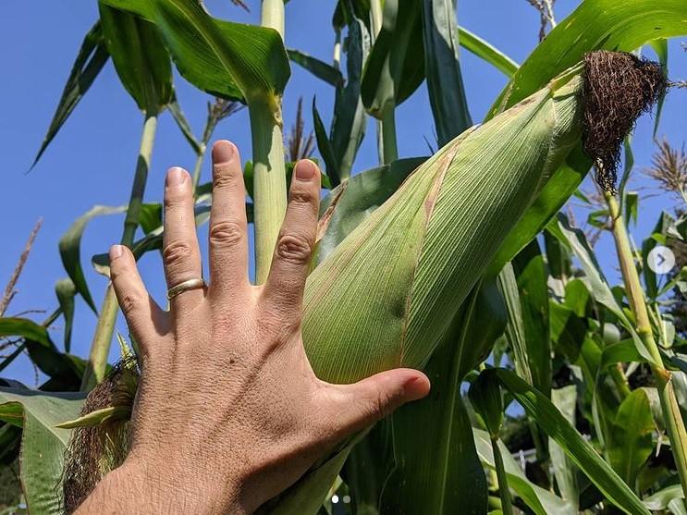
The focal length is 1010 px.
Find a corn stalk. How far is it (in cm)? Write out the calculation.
Pixel: (128, 238)
Opposite edges: (87, 390), (153, 116)
Size in the image = √((153 − 87)² + (390 − 116)²) = 282 px
Actual size ≈ 30.4 cm
Depth = focal length × actual size / size in the image = 1010 × 30.4 / 282 = 108.9 cm
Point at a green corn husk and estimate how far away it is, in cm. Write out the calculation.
Pixel: (435, 239)
Opposite edges: (316, 373), (580, 65)
Size in the image = √((580 − 316)² + (373 − 65)²) = 406 px
Actual size ≈ 24.5 cm
Depth = focal length × actual size / size in the image = 1010 × 24.5 / 406 = 60.9 cm
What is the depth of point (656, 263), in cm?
137.8
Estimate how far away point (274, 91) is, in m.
0.75
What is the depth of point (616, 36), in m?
0.74
